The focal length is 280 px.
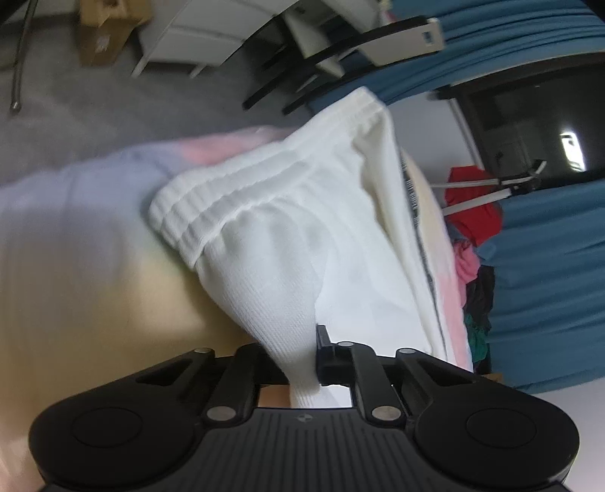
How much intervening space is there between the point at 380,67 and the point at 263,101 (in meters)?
0.672

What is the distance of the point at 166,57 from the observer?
0.762m

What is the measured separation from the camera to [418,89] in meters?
1.433

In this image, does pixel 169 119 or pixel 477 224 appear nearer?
pixel 169 119

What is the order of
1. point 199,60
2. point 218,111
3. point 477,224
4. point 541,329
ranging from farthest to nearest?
point 541,329, point 477,224, point 218,111, point 199,60

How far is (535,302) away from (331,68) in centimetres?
208.3

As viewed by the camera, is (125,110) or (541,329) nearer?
(125,110)

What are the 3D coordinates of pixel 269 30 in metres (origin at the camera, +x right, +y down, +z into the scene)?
(-0.232, -1.511, 1.362)

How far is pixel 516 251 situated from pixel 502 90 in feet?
3.686

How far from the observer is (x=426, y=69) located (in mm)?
1332

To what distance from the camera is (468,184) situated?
1.190 metres

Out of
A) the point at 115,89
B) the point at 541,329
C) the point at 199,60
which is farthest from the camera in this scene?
the point at 541,329

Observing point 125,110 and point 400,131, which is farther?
point 400,131

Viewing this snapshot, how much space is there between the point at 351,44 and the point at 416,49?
1.126 feet

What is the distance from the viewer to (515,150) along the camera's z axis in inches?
55.07

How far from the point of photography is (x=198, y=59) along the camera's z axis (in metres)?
0.880

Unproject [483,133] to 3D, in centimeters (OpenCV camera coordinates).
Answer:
(121.1, -87.9, 148.9)

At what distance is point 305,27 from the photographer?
108.4 cm

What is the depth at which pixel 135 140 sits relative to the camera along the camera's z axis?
79.9cm

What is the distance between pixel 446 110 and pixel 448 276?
4.662 ft

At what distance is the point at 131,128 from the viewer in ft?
2.577

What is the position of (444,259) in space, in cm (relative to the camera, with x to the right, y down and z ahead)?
(35.4, -1.1, 65.7)

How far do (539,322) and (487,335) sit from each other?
0.462 m
